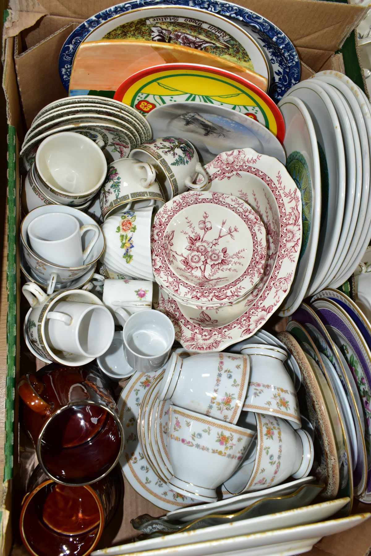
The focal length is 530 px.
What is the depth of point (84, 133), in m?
0.587
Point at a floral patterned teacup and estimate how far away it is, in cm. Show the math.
Location: (203, 452)
Opposite edges: (202, 500), (203, 415)
Size in the image = √((203 − 202)² + (500 − 415)²) = 85 px
Real size ≈ 7.9 cm
Depth = focal length × real size / size in the image = 530 × 7.9 / 85 = 49.3 cm
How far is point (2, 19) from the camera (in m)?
0.566
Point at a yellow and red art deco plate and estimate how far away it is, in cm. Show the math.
Location: (200, 90)
Opposite edges: (125, 80), (279, 109)
Size in the image = √((279 − 125)² + (109 − 80)²) = 157 px
Real size ≈ 17.2 cm
Depth = focal length × real size / size in the image = 530 × 17.2 / 157 = 58.1 cm
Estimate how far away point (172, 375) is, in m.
0.510
